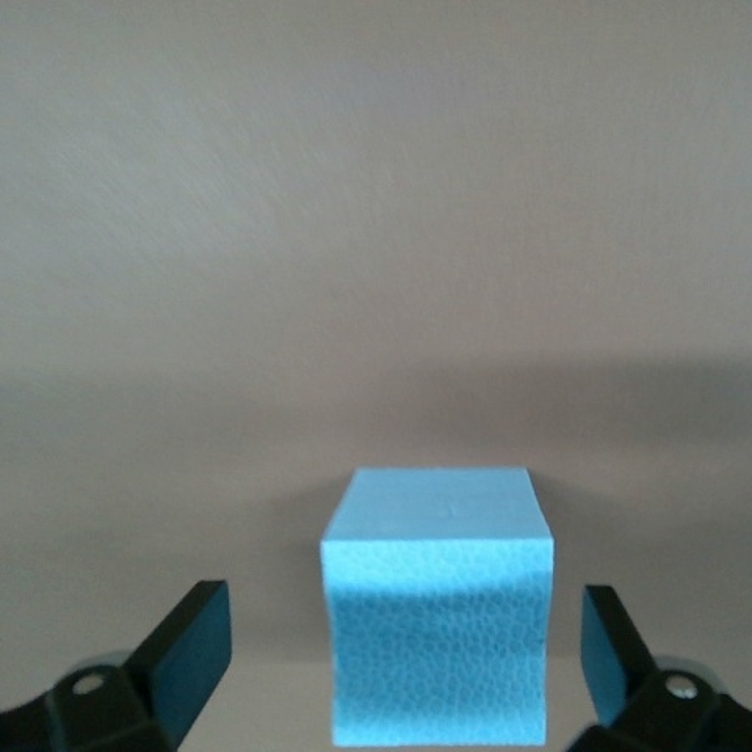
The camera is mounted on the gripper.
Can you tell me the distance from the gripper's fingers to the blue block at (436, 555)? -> It's 2.3 cm.
